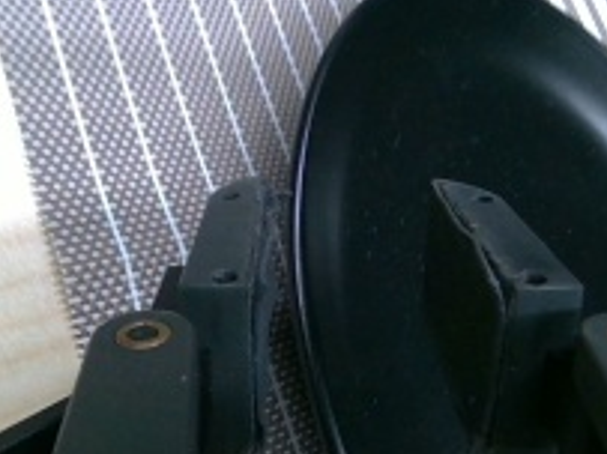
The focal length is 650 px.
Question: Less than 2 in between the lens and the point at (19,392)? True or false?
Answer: false

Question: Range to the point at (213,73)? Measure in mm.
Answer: 160 mm

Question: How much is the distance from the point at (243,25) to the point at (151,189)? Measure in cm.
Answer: 5.8 cm

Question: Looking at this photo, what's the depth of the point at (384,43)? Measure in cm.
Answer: 16.8 cm

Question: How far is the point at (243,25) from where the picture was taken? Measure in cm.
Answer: 17.2 cm

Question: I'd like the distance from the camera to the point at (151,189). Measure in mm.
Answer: 140 mm

